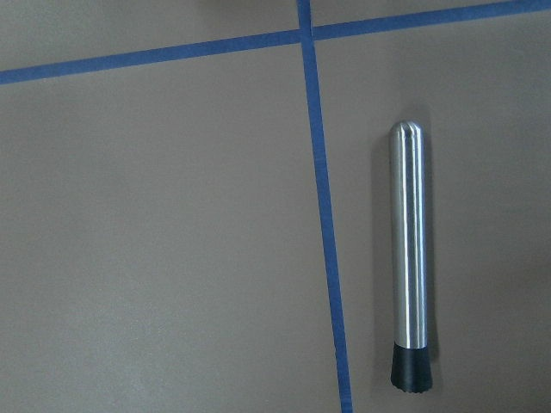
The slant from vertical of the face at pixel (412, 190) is 87 deg.
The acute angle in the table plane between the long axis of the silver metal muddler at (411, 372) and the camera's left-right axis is 87 deg.
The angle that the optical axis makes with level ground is 81 deg.
